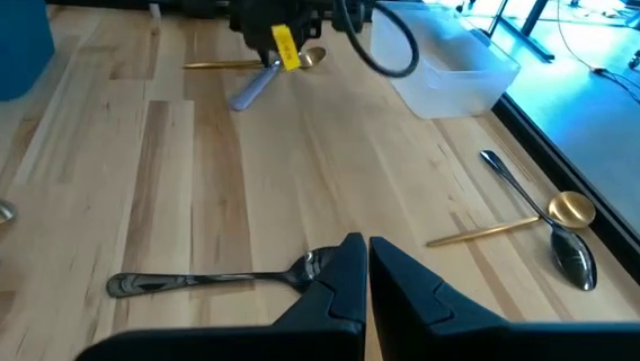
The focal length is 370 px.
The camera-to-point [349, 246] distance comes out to 94 mm.
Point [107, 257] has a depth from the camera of 262 mm.
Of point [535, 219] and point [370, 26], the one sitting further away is point [370, 26].
